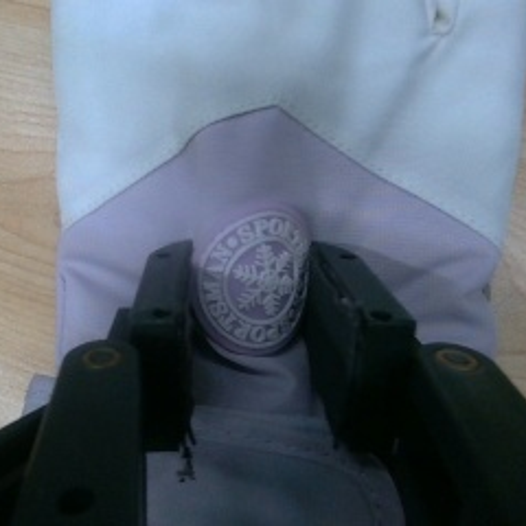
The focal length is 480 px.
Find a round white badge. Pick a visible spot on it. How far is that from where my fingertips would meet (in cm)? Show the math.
Where the fingertips would meet: pixel (240, 290), depth ≈ 11.2 cm
Round white badge: pixel (255, 277), depth ≈ 9.2 cm
Ahead = object depth - fingertip depth = 9.2 - 11.2 = -2.0 cm
Right of the fingertips ≈ 0.1 cm
Down from the fingertips ≈ -0.4 cm
Straight-line distance = √(ahead² + right² + down²) = √((-2.0)² + 0.1² + (-0.4)²) = 2.0 cm
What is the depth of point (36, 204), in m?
0.130
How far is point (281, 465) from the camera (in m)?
0.087
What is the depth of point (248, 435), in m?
0.088
